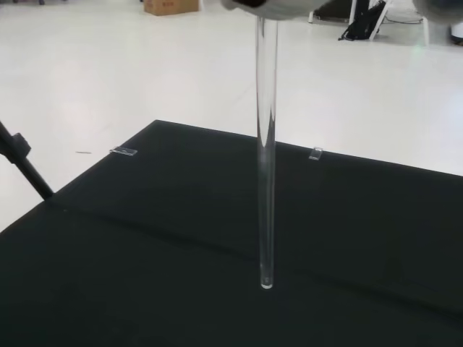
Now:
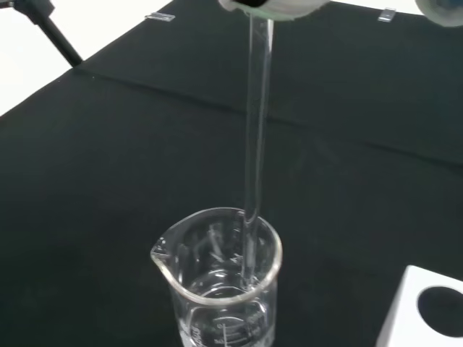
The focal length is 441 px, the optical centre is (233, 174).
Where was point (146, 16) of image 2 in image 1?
[111, 150]
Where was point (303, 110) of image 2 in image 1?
[250, 242]
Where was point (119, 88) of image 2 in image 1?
[88, 221]
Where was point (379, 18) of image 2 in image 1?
[309, 157]
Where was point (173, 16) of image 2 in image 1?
[136, 151]
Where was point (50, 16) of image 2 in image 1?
[26, 157]
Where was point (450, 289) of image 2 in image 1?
out of view
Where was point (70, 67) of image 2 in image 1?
[42, 200]
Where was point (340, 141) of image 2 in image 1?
[282, 270]
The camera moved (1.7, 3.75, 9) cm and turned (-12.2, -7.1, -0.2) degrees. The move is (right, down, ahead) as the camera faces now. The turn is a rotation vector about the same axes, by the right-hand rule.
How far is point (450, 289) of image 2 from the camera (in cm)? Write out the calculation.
Match in image 1: out of view, so can't triangulate
Estimated depth ≈ 23.6 cm
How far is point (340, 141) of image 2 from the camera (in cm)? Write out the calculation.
Match in image 1: (282, 270)
Lens distortion: small
With the camera's turn undone = (282, 270) rotated by (12.2, 7.1, 0.2) degrees = (337, 176)
Disparity in y = 176 − 141 = 35 px
Pixels from centre = 176 − 174 = 2 px
Depth = (focal length × move down − pixels from centre × move ahead) / disparity = (441 × 3.75 − 2 × 9) / 35 = (1653.75 − 18) / 35 = 1635.75 / 35 = 46.7 cm
